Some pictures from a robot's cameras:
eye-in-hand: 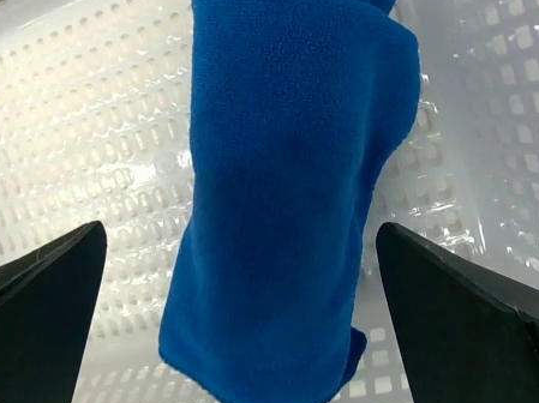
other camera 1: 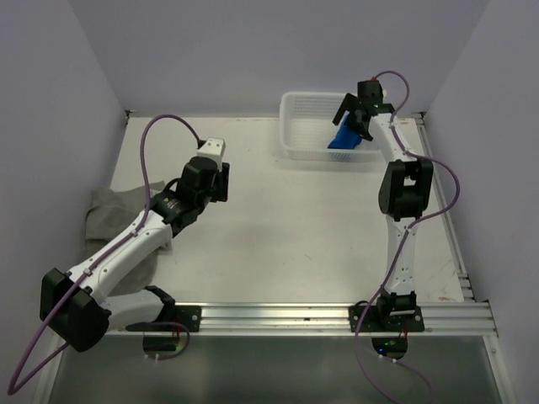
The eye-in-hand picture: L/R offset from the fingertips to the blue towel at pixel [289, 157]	1.5 cm right
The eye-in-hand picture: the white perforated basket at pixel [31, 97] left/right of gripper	left
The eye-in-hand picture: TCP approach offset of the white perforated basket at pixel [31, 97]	11.3 cm
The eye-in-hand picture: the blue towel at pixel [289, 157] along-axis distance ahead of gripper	1.7 cm
